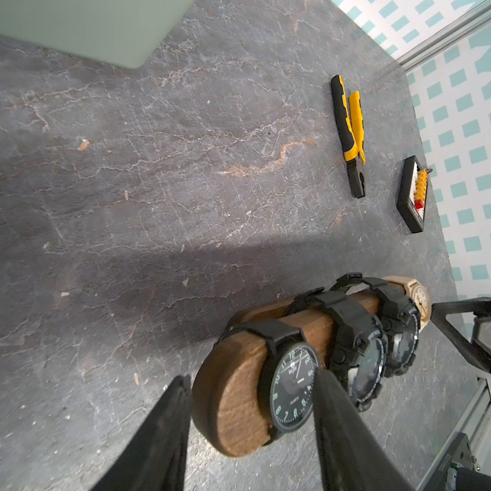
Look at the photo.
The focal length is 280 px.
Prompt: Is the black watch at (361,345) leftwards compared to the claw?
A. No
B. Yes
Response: A. No

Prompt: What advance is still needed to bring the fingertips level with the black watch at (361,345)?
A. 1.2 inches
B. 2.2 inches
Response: B. 2.2 inches

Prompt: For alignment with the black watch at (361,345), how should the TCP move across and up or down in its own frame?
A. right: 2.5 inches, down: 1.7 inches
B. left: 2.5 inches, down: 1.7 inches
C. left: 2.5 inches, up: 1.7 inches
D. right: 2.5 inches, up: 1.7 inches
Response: A. right: 2.5 inches, down: 1.7 inches

